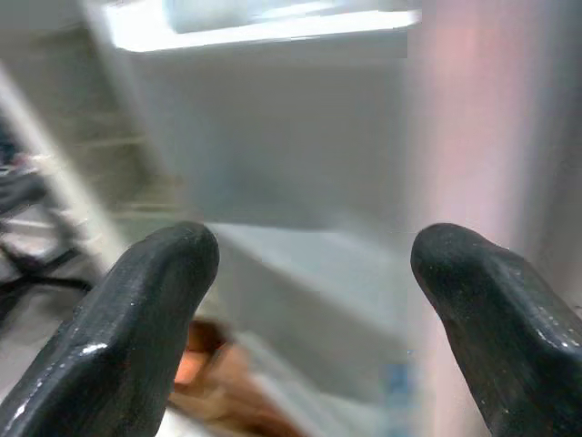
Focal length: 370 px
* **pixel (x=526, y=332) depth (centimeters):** 6.0
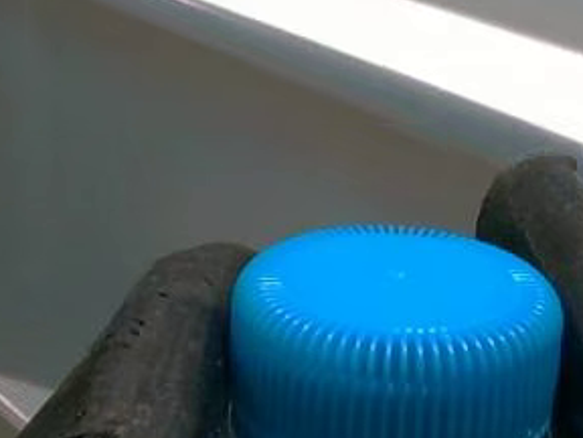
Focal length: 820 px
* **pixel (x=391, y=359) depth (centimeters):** 6.5
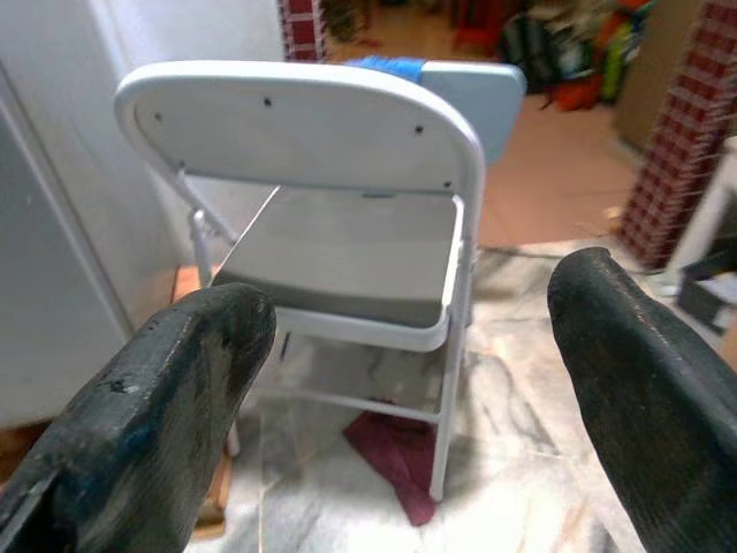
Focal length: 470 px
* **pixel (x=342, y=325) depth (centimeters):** 67.2
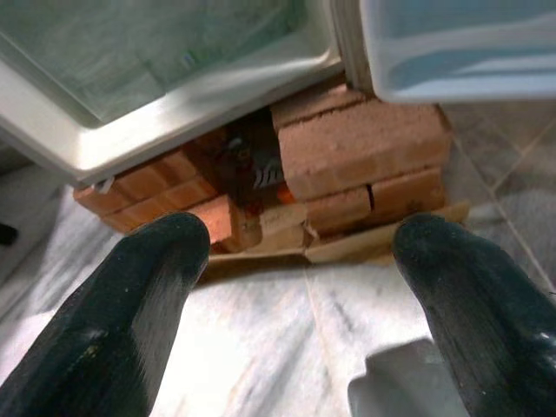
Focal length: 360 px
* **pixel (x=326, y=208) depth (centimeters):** 49.6
